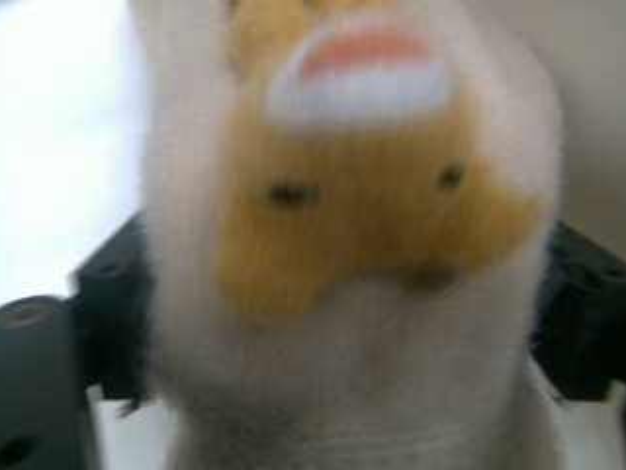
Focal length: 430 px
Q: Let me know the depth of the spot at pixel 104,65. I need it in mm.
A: 138 millimeters.
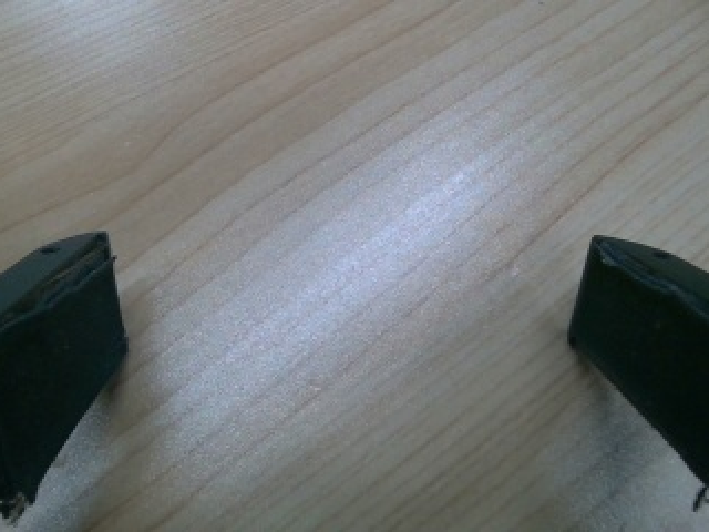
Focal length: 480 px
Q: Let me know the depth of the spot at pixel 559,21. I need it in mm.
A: 142 millimeters.
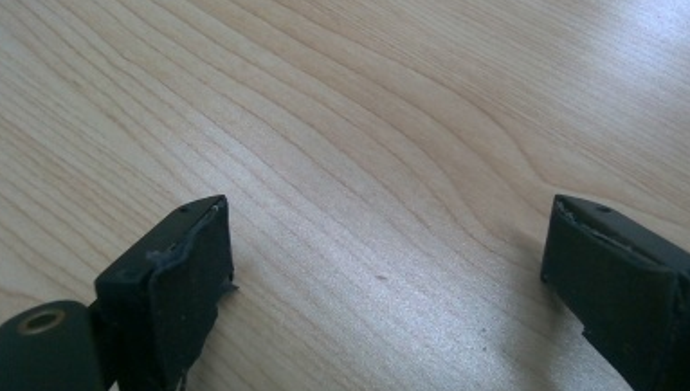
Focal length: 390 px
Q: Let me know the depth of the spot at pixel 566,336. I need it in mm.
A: 95 millimeters.
